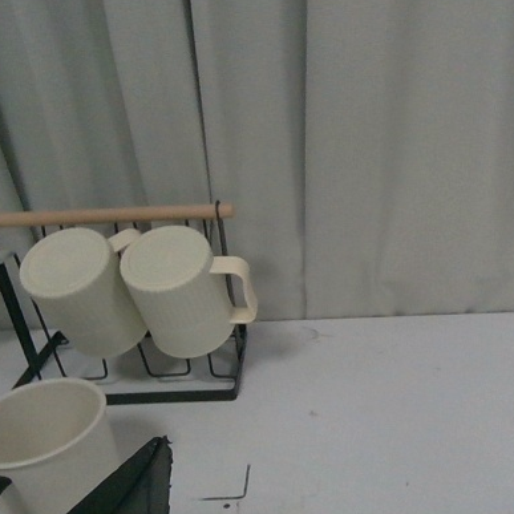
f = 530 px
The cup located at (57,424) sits 38 cm from the gripper's fingertips.
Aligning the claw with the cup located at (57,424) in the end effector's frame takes 22 cm to the left and 21 cm down.
